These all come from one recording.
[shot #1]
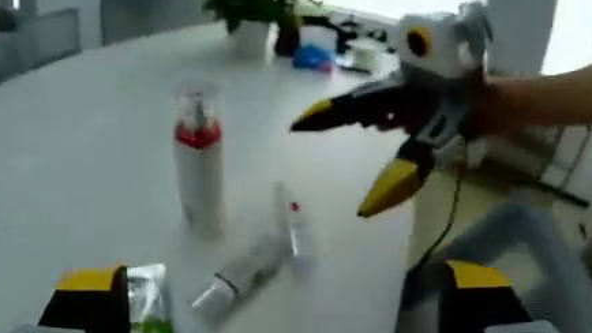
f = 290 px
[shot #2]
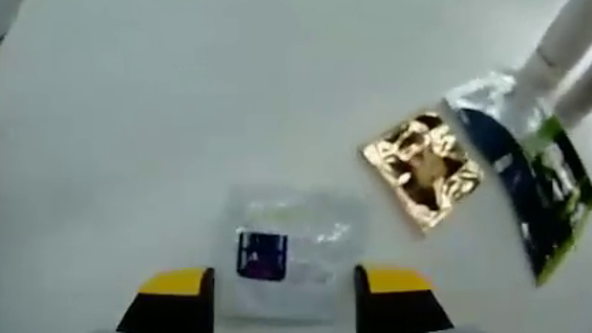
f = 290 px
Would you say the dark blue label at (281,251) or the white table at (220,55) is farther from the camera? white table
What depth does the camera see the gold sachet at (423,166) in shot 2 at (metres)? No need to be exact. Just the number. 0.16
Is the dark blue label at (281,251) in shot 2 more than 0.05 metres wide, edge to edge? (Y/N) N
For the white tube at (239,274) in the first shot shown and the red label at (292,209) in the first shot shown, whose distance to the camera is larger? red label
